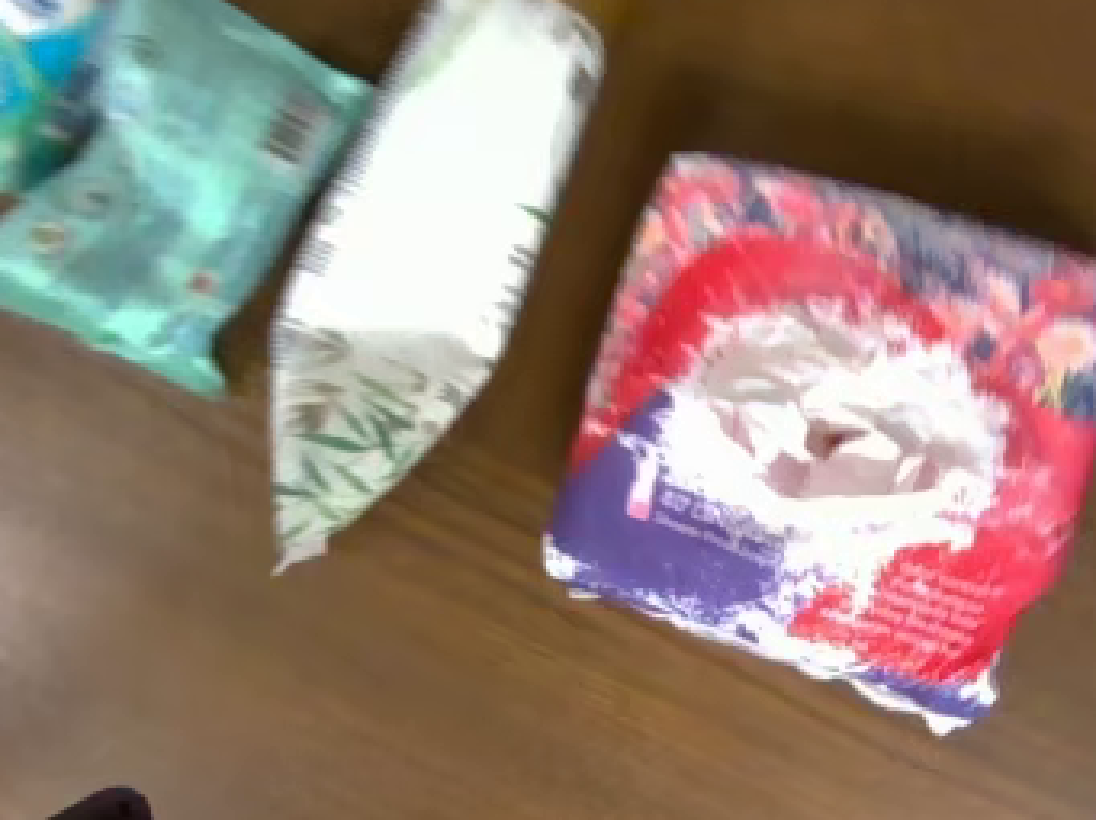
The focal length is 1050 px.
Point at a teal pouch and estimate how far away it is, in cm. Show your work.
Position in the image: (126, 258)
Opposite edges: (80, 334), (240, 15)
Size in pixels = sqrt((240 - 80)^2 + (334 - 15)^2) = 357 px
Physical size ≈ 11.1 cm
Distance from the camera = focal length * physical size / size in pixels = 1050 * 11.1 / 357 = 32.6 cm
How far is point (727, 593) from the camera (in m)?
0.271
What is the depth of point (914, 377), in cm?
25.7
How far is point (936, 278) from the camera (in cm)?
25.9
